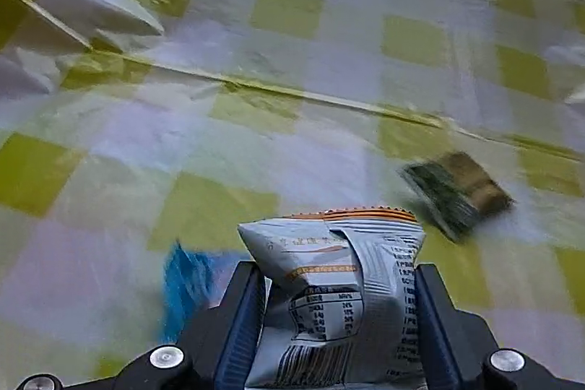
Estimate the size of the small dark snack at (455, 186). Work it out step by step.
Physical size: about 4.5 cm
Endpoints: (436, 159), (480, 221)
Size in the image = sqrt((480 - 436)^2 + (221 - 159)^2) = 76 px
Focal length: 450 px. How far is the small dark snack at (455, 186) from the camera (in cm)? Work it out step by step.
Depth = focal length * physical size / size in the image = 450 * 4.5 / 76 = 26.6 cm
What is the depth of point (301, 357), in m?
0.095
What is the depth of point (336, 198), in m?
0.246
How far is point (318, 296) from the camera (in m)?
0.101
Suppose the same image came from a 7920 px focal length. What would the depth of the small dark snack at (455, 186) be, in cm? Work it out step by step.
Depth = focal length * physical size / size in the image = 7920 * 4.5 / 76 = 468.9 cm
